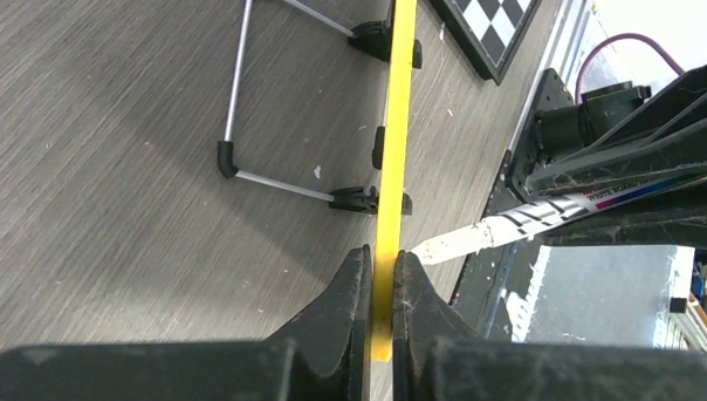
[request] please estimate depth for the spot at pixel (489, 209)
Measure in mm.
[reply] 548 mm.
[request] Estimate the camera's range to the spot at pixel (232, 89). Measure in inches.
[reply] 14.5 in.
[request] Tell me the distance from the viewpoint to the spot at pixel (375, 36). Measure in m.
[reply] 0.442 m.
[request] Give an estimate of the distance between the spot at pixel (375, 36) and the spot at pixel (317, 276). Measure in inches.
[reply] 8.3 in.
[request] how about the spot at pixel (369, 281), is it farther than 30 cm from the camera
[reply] No.
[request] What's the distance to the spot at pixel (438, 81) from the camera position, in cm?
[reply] 51.5 cm.
